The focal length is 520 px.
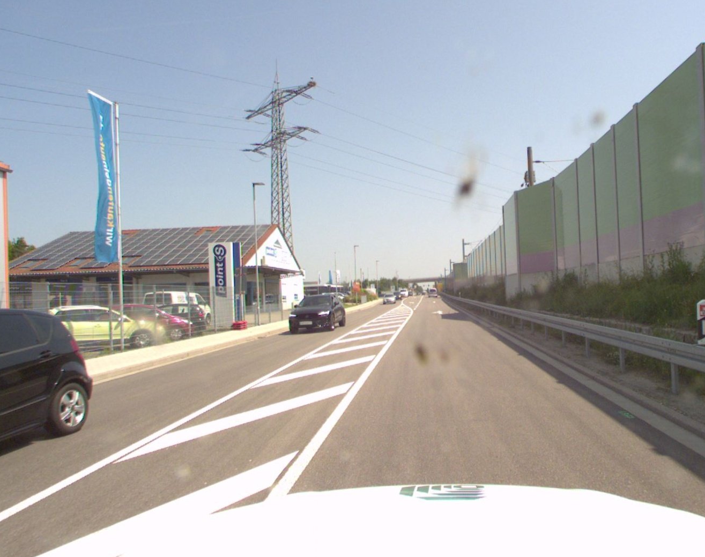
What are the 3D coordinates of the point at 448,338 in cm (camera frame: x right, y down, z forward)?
(319, 191, 1658)

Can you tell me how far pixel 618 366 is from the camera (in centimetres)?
894

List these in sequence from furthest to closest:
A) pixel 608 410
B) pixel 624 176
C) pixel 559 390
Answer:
pixel 624 176, pixel 559 390, pixel 608 410

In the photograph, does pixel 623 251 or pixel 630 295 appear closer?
pixel 630 295

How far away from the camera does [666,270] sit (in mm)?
12539

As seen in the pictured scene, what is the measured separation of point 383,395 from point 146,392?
462 cm

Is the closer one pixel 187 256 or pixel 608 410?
pixel 608 410

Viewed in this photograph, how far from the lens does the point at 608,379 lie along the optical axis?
25.7 ft

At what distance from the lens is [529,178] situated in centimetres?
3258

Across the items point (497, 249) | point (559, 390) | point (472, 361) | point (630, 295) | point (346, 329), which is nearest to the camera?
point (559, 390)

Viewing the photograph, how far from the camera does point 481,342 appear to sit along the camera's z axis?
1489cm

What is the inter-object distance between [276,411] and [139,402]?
2.98 meters

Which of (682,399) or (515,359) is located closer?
(682,399)

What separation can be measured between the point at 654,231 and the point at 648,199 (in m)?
1.02

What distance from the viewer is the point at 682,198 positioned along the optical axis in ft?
39.3

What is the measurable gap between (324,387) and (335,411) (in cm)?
174

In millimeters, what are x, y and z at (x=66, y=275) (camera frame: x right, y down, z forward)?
(-21485, -170, 44158)

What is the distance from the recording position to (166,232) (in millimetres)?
54806

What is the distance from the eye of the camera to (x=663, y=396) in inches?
249

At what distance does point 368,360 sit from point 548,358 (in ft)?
13.2

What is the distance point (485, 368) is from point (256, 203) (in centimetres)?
2147

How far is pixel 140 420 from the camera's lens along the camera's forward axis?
7.37m

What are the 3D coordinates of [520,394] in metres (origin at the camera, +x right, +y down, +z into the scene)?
(2.49, 1.68, 7.30)
